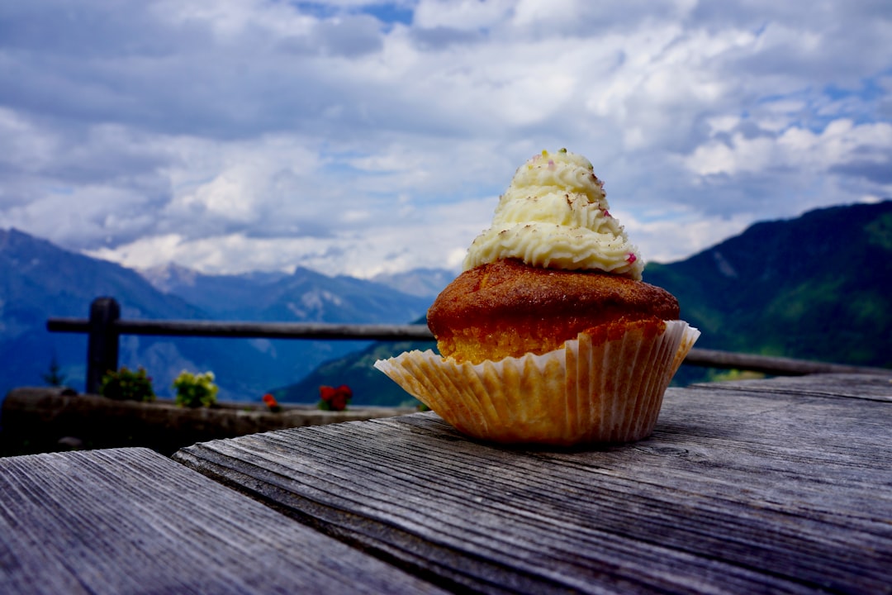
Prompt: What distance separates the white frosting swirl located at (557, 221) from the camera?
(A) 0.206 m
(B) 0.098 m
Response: A

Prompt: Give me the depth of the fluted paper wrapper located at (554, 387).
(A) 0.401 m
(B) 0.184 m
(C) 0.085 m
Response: B

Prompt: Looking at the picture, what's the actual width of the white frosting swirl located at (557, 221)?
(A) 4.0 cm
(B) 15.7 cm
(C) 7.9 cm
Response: A

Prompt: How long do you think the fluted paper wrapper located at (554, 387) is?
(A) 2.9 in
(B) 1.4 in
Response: A

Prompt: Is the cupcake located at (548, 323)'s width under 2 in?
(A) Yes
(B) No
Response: B

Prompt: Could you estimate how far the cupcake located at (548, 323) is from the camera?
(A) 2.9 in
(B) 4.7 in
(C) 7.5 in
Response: C

